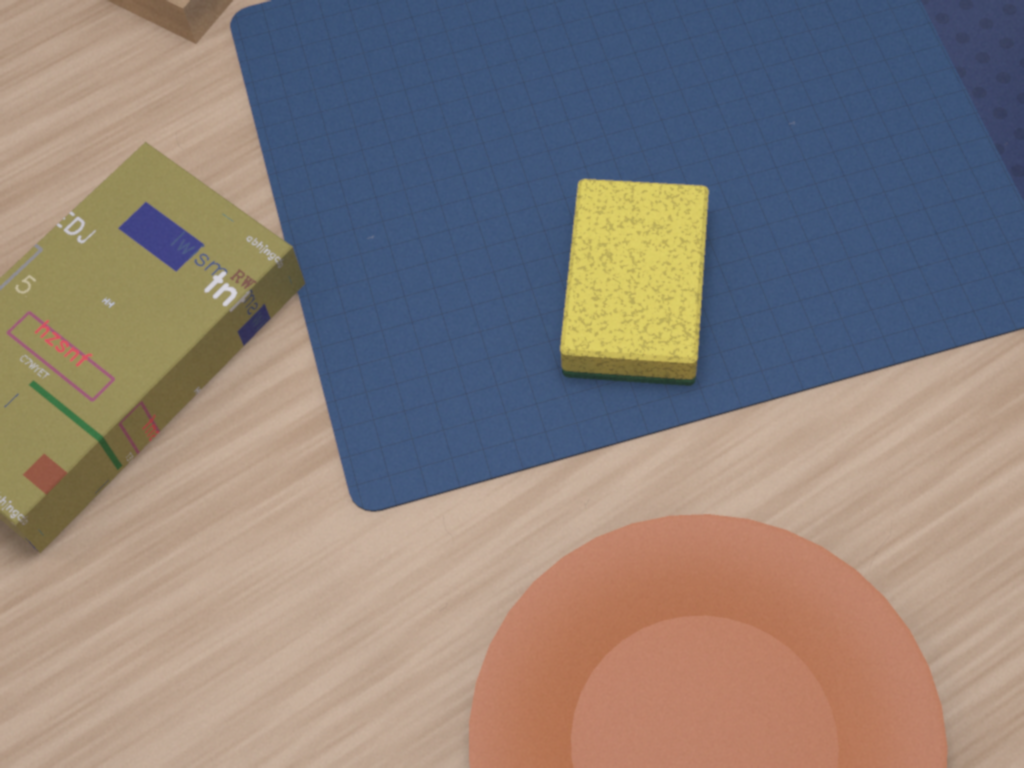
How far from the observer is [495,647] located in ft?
2.30

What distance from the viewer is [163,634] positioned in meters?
0.73

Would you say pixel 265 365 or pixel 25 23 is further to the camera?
pixel 25 23

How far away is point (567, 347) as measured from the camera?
2.471 feet

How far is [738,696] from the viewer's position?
0.70 metres

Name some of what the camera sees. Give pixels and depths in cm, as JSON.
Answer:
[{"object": "box", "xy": [122, 331], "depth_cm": 76.0}]

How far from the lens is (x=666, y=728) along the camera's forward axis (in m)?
0.69

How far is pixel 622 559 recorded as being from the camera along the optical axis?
720 mm

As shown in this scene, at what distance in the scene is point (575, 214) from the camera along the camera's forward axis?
78.7cm

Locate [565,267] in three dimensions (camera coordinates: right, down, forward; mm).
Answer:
(26, -57, 803)

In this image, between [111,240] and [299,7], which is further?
[299,7]

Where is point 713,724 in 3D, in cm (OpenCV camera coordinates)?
(8.5, 14.4, 69.5)

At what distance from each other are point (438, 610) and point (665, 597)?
10.0 centimetres

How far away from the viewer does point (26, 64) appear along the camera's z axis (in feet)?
2.90

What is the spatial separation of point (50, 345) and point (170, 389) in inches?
2.31

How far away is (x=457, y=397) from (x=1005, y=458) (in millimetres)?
252

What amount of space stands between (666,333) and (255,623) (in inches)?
8.93

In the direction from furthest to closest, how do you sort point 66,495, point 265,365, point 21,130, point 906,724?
1. point 21,130
2. point 265,365
3. point 66,495
4. point 906,724
